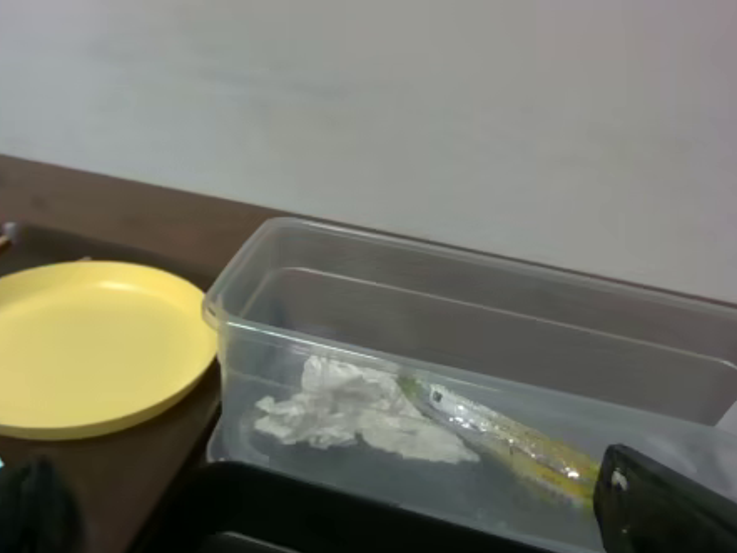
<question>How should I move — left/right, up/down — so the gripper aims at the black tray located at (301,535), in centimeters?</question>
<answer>0.8 left, 13.9 down</answer>
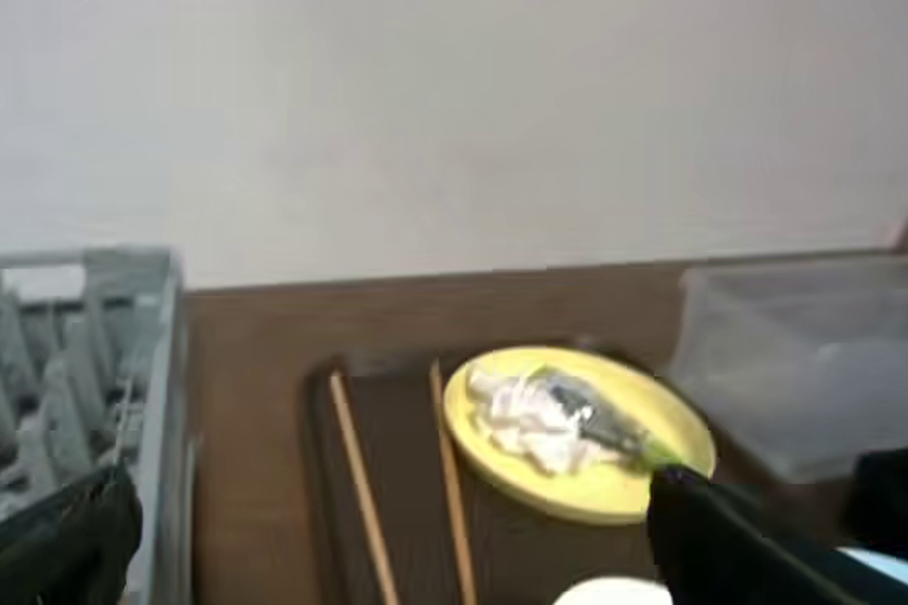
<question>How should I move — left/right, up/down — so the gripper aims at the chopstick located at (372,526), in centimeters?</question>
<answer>0.9 left, 18.5 down</answer>
